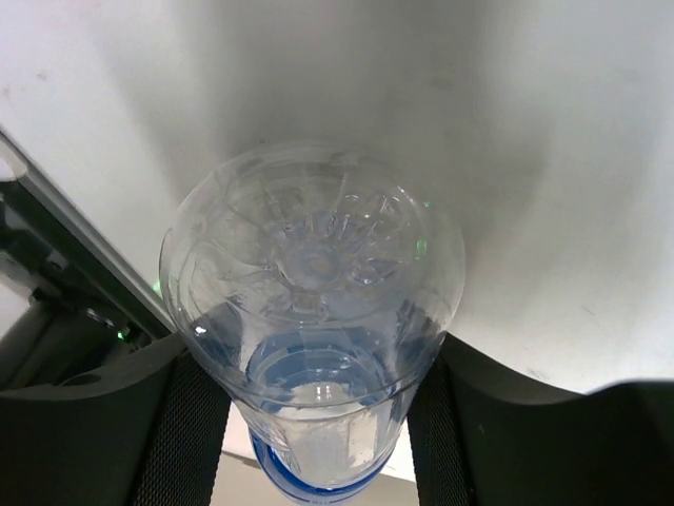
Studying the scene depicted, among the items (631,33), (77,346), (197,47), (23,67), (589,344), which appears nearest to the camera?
(631,33)

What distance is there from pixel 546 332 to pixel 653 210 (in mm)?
62

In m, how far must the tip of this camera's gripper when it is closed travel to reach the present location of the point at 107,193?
0.093

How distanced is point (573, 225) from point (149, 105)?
0.401 feet

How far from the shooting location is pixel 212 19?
0.305ft

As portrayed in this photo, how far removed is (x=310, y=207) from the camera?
0.372 ft

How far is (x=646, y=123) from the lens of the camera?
0.084m

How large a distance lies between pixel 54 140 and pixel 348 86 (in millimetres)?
112

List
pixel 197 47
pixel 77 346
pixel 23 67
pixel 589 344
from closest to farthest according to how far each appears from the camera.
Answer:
pixel 197 47 < pixel 23 67 < pixel 589 344 < pixel 77 346

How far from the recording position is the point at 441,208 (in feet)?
0.379

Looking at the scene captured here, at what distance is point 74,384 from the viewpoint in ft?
0.244

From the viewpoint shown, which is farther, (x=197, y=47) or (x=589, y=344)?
(x=589, y=344)

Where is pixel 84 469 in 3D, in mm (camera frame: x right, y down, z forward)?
(-38, 31, 61)

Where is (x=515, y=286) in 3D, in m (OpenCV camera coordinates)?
(0.058, 0.009, 0.133)

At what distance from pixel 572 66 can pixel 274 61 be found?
64 millimetres

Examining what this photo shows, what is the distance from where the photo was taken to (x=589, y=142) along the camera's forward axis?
90 millimetres

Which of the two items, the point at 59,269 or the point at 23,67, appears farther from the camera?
the point at 59,269

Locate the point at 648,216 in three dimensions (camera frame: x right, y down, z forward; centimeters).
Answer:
(7.6, -1.0, 10.0)

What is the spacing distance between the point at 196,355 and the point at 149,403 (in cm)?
2.4

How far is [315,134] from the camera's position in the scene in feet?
0.358

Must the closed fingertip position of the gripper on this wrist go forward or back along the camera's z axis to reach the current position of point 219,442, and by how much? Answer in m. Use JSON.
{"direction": "back", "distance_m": 0.030}

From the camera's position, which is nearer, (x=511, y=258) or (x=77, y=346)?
(x=511, y=258)

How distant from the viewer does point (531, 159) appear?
97mm

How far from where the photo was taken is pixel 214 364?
0.112m

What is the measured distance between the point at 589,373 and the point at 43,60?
0.212 metres

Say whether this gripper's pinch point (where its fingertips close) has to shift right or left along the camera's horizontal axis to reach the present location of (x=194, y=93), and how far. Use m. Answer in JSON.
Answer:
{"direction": "left", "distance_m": 0.032}

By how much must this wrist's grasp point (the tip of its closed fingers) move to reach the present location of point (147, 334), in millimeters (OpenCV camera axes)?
(-105, 28, 91)
